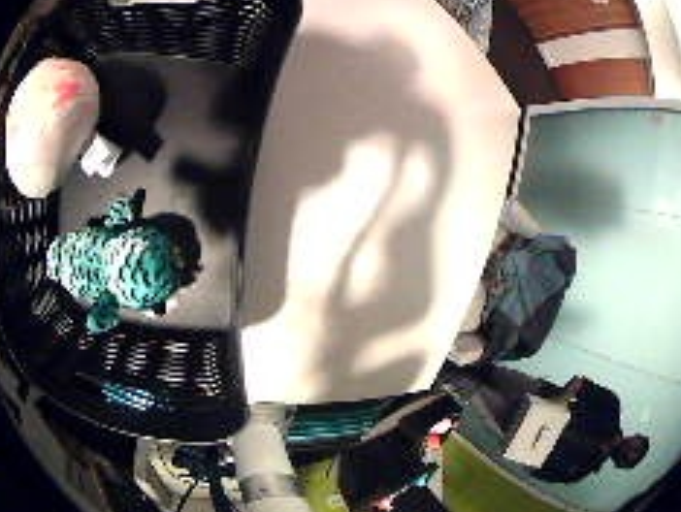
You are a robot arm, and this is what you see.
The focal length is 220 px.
As for the point at (528,370) and the point at (539,106), the farther away is the point at (539,106).
Looking through the camera, the point at (429,350) is about forty-three centimetres away.
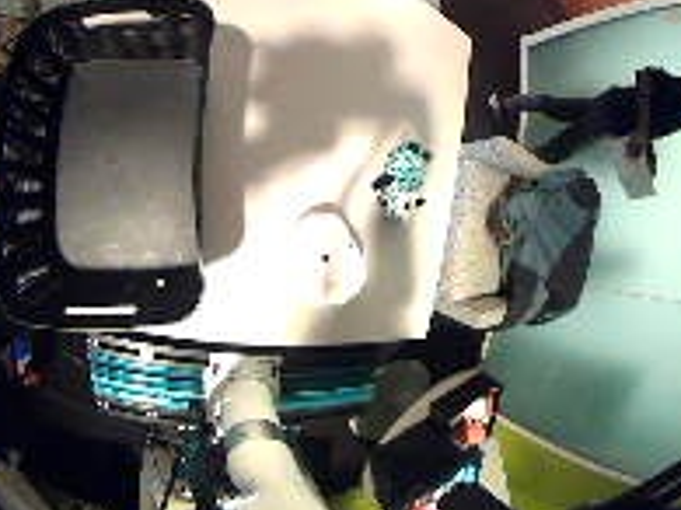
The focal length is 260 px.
As for the point at (364,399) and the point at (239,120), the farther away is the point at (364,399).
Looking through the camera, the point at (337,431) is about one hundred forty-nine centimetres away.
